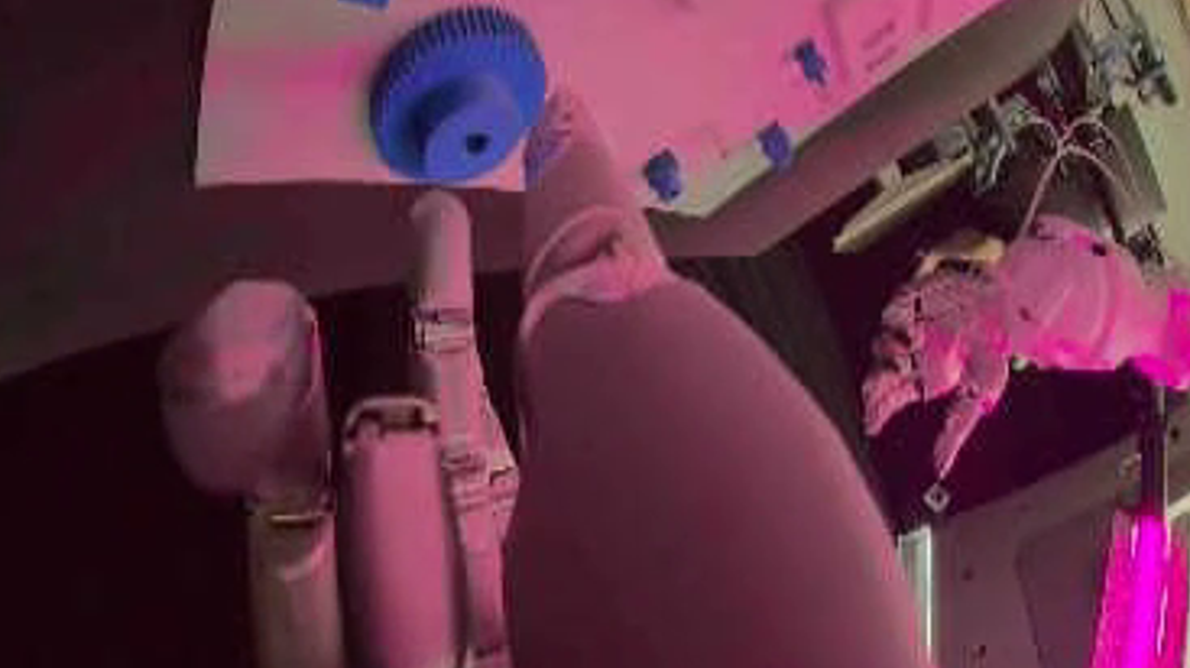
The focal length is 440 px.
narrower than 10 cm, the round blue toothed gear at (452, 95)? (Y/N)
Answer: Y
